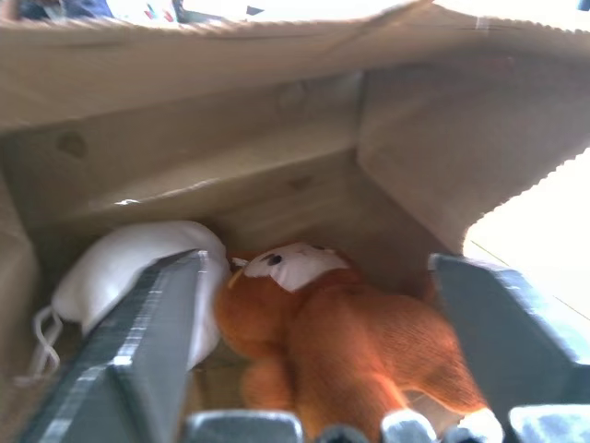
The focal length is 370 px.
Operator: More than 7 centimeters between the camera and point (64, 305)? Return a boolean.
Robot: true
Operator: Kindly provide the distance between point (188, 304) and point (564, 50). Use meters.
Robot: approx 0.125 meters
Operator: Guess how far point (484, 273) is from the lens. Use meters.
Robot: Maybe 0.084 meters.
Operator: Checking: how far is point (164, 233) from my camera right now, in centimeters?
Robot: Somewhere near 22.3 centimeters.
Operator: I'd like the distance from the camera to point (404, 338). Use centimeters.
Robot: I'd estimate 14.7 centimeters.
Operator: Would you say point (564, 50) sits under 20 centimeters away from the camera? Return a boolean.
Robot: true
